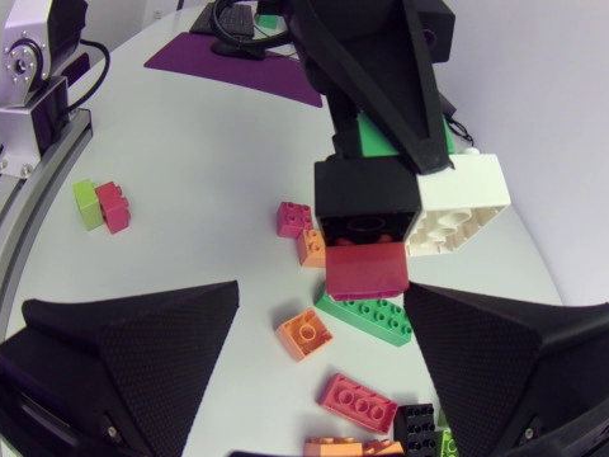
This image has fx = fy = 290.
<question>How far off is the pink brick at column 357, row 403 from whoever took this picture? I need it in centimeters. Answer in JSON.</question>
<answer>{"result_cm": 19.5}</answer>
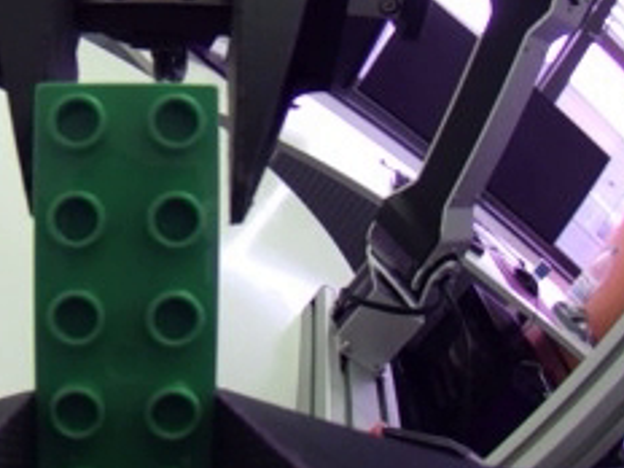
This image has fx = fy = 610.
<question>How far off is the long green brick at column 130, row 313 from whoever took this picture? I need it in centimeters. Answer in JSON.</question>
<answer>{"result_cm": 10.2}</answer>
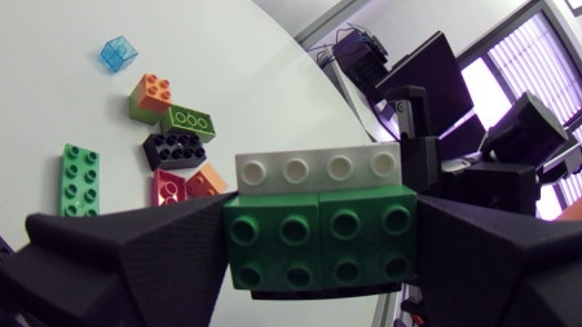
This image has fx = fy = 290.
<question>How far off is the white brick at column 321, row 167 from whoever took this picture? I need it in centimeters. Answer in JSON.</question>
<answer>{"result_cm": 11.3}</answer>
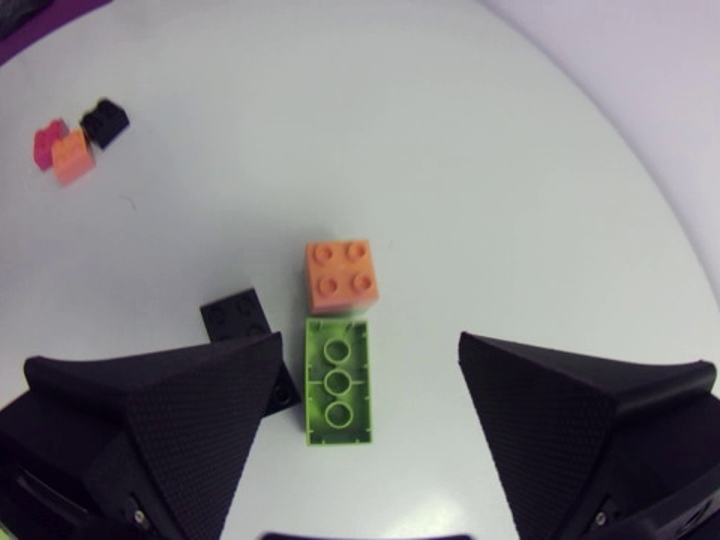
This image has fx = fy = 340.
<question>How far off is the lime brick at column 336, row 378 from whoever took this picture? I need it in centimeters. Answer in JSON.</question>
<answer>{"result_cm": 16.1}</answer>
